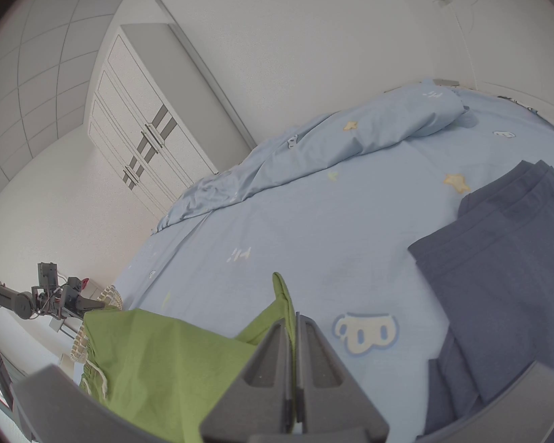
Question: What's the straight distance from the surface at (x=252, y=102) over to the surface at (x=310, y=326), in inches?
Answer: ~62.7in

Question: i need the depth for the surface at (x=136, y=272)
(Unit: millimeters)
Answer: ~625mm

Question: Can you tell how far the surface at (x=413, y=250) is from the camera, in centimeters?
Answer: ~12.5cm

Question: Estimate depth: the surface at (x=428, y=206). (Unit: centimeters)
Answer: ~15.6cm

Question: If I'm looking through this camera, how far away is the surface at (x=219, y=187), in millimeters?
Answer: ~609mm

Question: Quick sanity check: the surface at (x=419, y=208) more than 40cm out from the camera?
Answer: no

